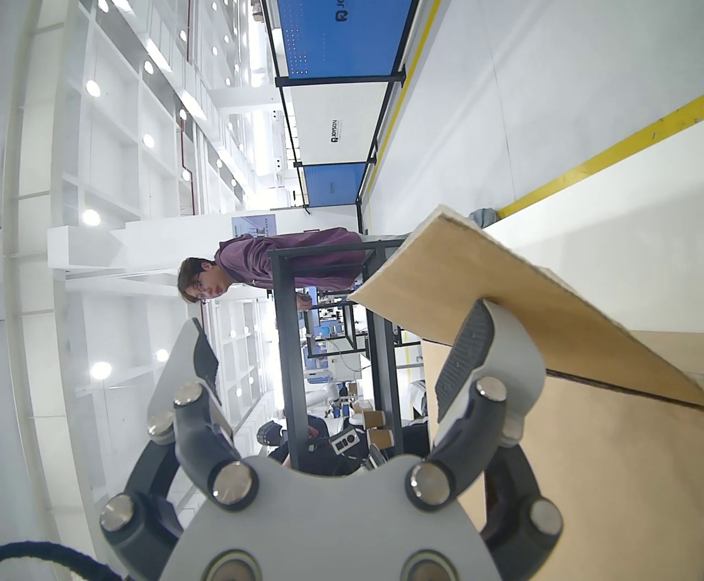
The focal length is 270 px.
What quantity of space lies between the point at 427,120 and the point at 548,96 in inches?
46.38

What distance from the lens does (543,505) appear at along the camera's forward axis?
0.201 ft

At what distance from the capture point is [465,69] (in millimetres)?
1375

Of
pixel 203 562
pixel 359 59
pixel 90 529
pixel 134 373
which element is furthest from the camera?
pixel 134 373

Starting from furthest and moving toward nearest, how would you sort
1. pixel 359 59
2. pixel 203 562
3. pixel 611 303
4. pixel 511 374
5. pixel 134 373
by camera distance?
1. pixel 134 373
2. pixel 359 59
3. pixel 611 303
4. pixel 511 374
5. pixel 203 562

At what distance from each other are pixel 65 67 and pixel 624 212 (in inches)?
182.96

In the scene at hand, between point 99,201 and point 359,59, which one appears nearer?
point 359,59

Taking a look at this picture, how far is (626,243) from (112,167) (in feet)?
16.095

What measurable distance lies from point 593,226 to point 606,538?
28.5 centimetres

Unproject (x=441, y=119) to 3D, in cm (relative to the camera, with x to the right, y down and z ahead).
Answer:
(68.2, -117.5, 170.0)

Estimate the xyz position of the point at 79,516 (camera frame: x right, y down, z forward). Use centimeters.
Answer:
(-276.0, 234.1, 259.9)

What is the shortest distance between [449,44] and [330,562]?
2277 mm

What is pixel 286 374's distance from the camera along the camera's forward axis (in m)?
0.786

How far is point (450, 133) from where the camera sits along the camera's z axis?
5.270 feet

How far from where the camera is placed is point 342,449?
58.2cm

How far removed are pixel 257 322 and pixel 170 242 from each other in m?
2.812

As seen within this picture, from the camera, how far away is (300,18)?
5.215ft

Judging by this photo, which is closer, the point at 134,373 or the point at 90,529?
the point at 90,529

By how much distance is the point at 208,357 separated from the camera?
0.098 metres

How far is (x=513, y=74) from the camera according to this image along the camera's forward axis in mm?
1042

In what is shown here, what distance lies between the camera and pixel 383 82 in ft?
6.852

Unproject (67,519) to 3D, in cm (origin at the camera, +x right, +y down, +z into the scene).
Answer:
(-289.7, 237.7, 257.3)

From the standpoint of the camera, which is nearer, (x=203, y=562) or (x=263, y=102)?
(x=203, y=562)
